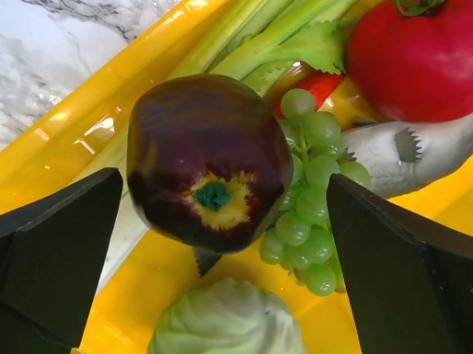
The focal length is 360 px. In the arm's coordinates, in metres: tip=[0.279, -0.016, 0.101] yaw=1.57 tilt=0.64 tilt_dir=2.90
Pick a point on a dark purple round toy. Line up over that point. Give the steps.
Dark purple round toy: pixel (201, 160)
Going straight down, the gripper lands at: (220, 183)
Offset right in the image ≈ -0.009 m
Offset up in the image ≈ 0.019 m
Image right, in the arm's axes = (cos(yaw), sin(yaw)) = (cos(1.57), sin(1.57)) = (0.001, 1.000)
Image up, in the arm's axes = (-sin(yaw), cos(yaw)) = (-1.000, 0.001)
Move = offset right × image right + offset up × image up = -0.009 × (0.001, 1.000) + 0.019 × (-1.000, 0.001) = (-0.019, -0.009) m
Target = tip + move = (0.279, -0.016) + (-0.019, -0.009) = (0.260, -0.025) m
Length of the move = √((-0.019)² + (-0.009)²) = 0.021 m
Lined up already (within 0.02 m)? 0.021 ≥ 0.02, so no
